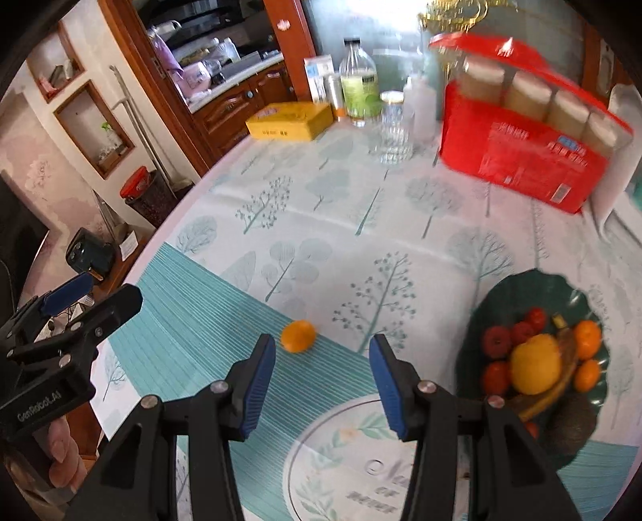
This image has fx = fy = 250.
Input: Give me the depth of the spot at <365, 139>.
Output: 42 cm
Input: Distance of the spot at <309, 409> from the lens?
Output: 22 cm
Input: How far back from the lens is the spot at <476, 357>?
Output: 19 cm
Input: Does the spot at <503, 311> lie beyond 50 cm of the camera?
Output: nope
